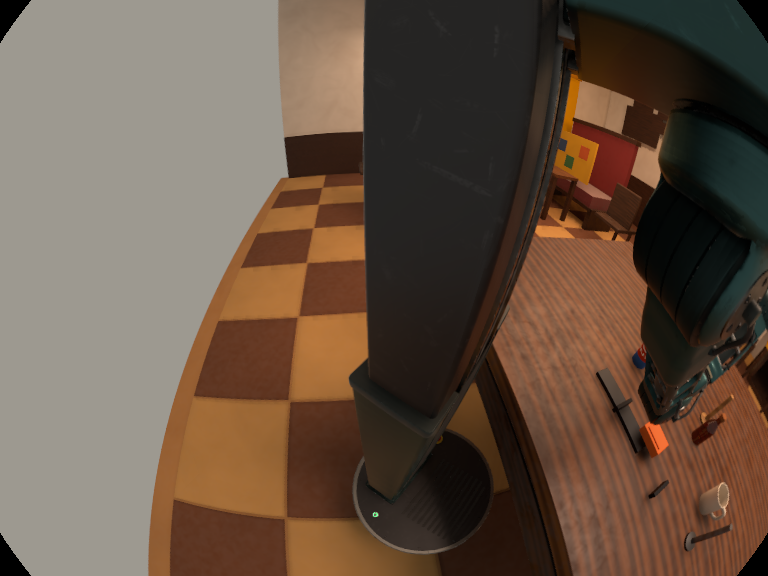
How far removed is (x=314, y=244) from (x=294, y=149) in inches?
90.32

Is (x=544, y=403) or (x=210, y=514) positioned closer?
(x=544, y=403)

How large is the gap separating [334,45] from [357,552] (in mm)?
4978

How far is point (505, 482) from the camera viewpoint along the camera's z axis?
3.190ft

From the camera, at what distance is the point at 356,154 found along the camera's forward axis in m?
3.944

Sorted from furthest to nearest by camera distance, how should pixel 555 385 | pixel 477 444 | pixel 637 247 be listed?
pixel 477 444 → pixel 555 385 → pixel 637 247

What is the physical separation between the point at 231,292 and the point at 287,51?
11.473 feet

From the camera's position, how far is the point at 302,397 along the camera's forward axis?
4.356 feet

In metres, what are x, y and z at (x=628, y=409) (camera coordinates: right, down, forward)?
(0.635, 0.316, 0.461)

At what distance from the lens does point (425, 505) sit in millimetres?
751

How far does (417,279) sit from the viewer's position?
16.6 cm

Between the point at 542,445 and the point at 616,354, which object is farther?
the point at 616,354

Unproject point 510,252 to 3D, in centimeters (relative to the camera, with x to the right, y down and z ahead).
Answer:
(8.2, -2.3, 16.4)

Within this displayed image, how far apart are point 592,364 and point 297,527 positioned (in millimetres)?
1268

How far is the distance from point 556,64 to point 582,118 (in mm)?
6044

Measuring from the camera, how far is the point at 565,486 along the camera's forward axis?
36.8 centimetres

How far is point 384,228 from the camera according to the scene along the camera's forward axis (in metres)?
0.161

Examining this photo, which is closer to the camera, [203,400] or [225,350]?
[203,400]

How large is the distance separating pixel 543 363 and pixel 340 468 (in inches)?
38.56

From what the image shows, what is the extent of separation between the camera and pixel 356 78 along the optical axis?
10.359 feet

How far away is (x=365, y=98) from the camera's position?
0.391 ft

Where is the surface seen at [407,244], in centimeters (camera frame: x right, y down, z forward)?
(1.4, -2.5, 15.6)

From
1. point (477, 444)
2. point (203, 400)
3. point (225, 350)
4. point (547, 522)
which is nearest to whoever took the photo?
point (547, 522)
